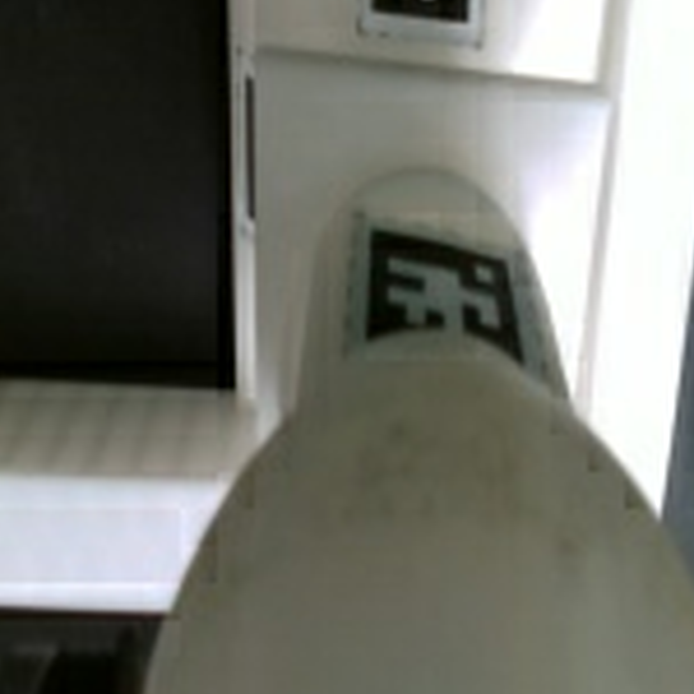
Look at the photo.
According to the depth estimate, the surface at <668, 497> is 21.2 cm from the camera.
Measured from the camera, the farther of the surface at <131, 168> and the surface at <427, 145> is the surface at <131, 168>.
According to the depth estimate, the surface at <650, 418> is 17.5 cm from the camera.
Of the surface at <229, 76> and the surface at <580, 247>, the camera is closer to the surface at <580, 247>.
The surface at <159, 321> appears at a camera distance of 19.9 cm.
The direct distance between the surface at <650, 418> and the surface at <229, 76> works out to 11.4 cm.
